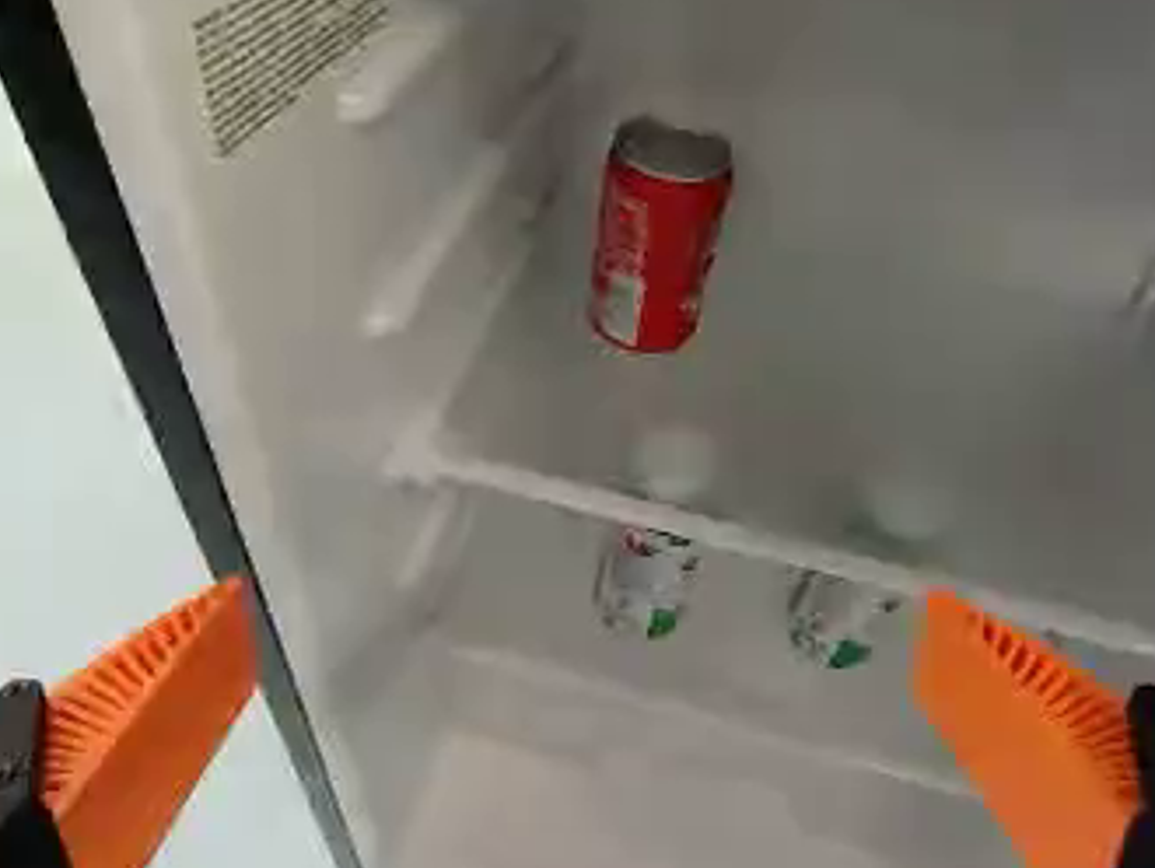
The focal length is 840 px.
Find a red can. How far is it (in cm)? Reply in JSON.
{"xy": [670, 180], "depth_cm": 36.0}
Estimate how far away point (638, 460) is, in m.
0.422
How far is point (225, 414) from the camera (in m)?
0.238
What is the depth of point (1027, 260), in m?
0.511
